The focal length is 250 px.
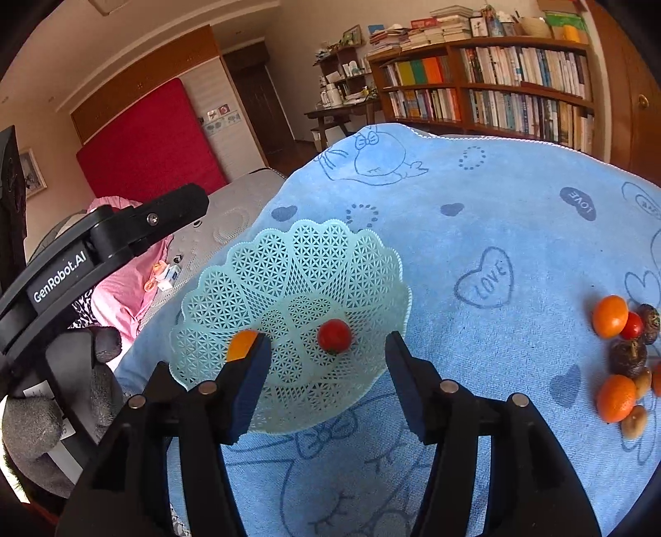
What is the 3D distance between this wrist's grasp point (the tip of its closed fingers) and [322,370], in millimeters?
90

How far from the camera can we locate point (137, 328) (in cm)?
97.2

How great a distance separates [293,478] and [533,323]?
22.7 cm

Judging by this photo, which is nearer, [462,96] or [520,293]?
[520,293]

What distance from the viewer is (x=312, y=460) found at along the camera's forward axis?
146 mm

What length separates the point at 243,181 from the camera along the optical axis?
7.209 feet

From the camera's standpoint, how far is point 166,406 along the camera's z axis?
0.07 meters

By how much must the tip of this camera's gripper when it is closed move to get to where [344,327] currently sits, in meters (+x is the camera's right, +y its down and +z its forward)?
(0.012, 0.009, 0.076)

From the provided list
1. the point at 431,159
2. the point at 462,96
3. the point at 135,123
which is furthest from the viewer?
the point at 135,123

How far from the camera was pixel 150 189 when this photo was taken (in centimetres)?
249.7

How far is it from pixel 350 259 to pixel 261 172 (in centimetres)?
231.7

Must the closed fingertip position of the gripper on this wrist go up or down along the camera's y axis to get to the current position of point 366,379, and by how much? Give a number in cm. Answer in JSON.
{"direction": "down", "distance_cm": 3.3}

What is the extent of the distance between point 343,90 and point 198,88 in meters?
2.02

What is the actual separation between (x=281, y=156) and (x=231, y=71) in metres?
2.20

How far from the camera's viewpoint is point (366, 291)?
0.24 m

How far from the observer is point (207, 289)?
0.830 feet

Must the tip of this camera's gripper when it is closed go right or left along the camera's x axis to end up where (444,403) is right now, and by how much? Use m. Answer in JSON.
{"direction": "right", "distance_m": 0.036}

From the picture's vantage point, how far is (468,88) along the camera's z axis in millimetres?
995

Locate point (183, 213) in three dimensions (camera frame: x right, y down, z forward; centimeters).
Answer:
(-6.7, -2.7, 10.2)

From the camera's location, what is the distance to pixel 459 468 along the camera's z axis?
4.2 cm

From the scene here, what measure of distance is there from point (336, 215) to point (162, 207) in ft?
0.90

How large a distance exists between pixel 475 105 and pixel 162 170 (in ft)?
10.76

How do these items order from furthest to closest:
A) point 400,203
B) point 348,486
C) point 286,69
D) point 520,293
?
point 286,69 > point 400,203 > point 520,293 > point 348,486

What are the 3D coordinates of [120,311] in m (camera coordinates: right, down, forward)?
(-1.017, 0.190, 0.927)

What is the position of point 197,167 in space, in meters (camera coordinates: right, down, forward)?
(-1.659, -1.335, 2.722)

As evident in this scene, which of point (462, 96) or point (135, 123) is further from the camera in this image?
point (135, 123)
